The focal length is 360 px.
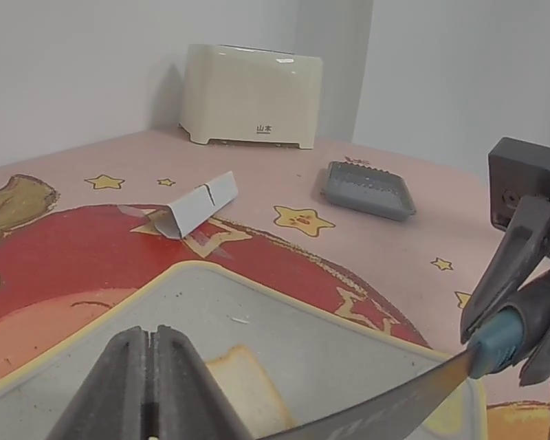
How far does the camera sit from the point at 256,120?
21.81 inches

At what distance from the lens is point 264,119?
0.56 meters

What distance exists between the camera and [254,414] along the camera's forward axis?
0.15 metres

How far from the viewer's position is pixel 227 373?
0.17m

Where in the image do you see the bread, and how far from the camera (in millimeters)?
(247, 390), 162 millimeters

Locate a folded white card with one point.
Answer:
[201,205]

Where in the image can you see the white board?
(29,436)

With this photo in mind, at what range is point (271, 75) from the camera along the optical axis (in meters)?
0.53

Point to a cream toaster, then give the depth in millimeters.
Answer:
(251, 96), 532 millimeters

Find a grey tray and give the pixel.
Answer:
[368,189]

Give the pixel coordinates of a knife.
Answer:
(372,415)
